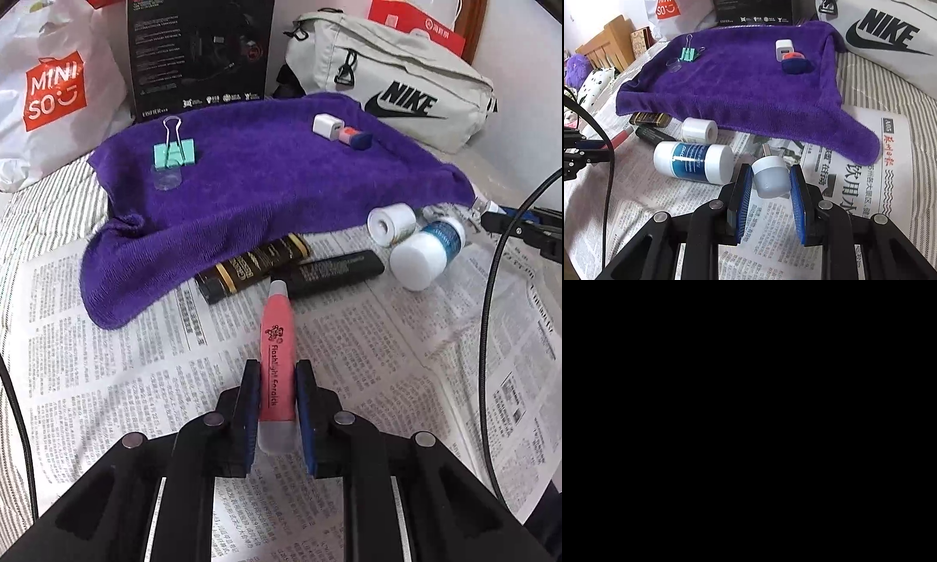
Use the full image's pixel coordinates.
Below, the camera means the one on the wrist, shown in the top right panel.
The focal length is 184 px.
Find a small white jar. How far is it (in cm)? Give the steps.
Position in the image: (771, 177)
Opposite edges: (767, 155), (774, 197)
Apparent span = √((774 - 767)² + (197 - 155)²) = 43 px
Physical span ≈ 2.7 cm
Distance from the camera = focal length × physical span / apparent span = 184 × 2.7 / 43 = 11.6 cm
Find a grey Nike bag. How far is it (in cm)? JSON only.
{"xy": [902, 30], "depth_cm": 18.7}
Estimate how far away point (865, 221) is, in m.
0.068
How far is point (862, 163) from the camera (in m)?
0.153
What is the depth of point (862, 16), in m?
0.224
